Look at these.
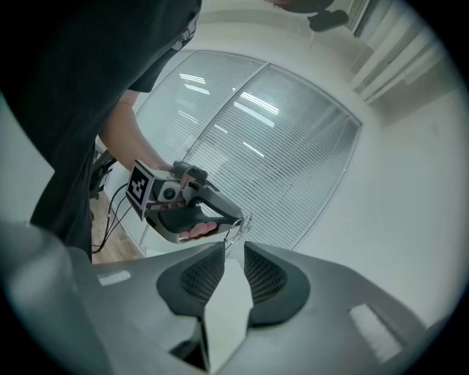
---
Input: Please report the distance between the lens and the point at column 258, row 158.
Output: Approximately 29.5 inches.
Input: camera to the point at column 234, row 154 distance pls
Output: Approximately 30.6 inches.
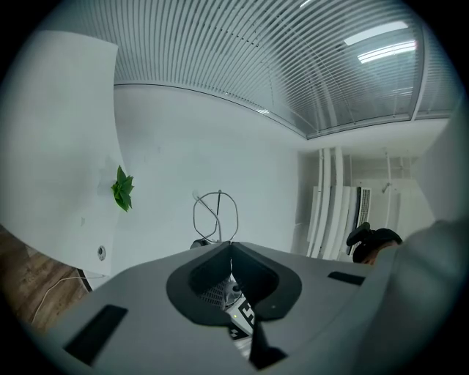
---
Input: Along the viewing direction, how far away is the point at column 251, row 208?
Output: Approximately 26.1 inches.
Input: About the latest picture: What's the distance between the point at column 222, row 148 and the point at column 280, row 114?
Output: Approximately 17.6 inches.
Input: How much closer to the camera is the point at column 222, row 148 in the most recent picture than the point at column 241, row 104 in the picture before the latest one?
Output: 6.7 inches.
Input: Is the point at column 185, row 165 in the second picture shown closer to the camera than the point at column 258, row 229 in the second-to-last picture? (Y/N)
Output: Y.
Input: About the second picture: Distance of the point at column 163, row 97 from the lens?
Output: Approximately 17.0 inches.
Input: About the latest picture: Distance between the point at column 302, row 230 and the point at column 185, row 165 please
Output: Approximately 43.3 inches.
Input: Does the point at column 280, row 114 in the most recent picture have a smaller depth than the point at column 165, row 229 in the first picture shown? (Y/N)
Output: N.
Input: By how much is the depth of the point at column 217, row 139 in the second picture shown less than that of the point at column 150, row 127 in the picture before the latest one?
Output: 11.5 inches.
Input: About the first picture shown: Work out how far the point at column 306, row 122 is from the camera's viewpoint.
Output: Approximately 26.9 inches.
